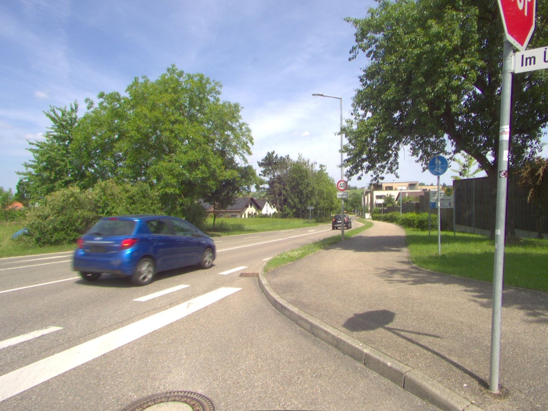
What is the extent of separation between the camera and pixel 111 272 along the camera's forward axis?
6.57 m

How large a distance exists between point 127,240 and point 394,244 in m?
11.7

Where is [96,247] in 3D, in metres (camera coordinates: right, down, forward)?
(-3.48, 0.80, 6.72)

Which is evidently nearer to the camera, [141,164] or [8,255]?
[8,255]

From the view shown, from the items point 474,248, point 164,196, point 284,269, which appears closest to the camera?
point 284,269

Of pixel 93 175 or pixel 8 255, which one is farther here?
pixel 93 175

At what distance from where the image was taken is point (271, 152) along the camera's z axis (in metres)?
69.5

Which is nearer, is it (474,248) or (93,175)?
(474,248)

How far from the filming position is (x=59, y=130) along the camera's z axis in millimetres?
24077

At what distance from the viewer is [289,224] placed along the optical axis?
1891 inches

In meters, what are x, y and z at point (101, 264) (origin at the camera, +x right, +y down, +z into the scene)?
(-3.30, 1.09, 6.53)

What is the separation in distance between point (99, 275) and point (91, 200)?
41.0 ft

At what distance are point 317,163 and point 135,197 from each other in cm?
5713

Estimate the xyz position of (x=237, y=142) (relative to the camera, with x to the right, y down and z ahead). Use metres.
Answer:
(-2.91, -4.95, 27.60)

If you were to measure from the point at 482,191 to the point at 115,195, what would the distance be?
21.4m

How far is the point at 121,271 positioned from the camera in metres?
6.75

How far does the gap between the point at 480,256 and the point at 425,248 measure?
2564 millimetres

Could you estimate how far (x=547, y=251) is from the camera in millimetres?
9458

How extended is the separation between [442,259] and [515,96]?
7.31 m

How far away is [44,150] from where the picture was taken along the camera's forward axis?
79.4ft

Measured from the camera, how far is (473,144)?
12.7 meters

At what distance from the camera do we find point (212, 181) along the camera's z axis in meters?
24.7

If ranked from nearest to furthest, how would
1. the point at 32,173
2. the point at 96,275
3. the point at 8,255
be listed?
the point at 96,275
the point at 8,255
the point at 32,173
